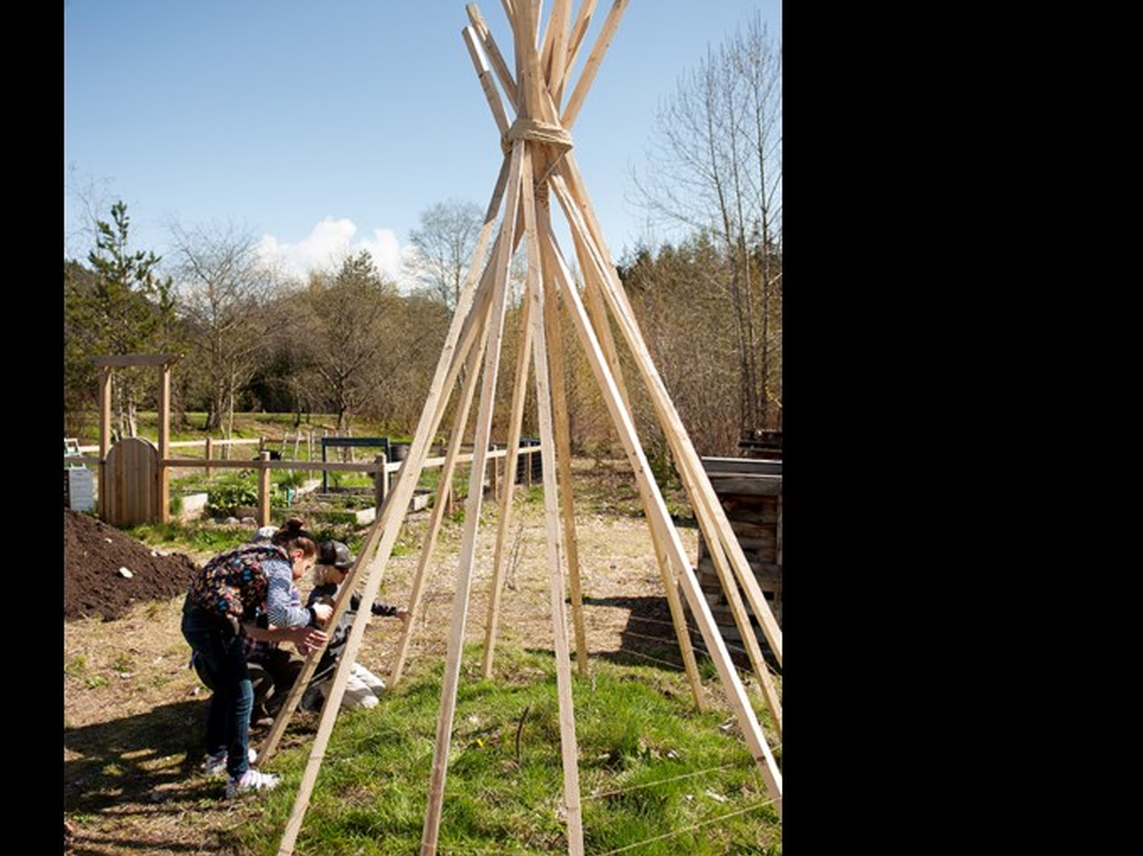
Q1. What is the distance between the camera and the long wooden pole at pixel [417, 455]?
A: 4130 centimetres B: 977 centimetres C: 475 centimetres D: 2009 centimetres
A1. C

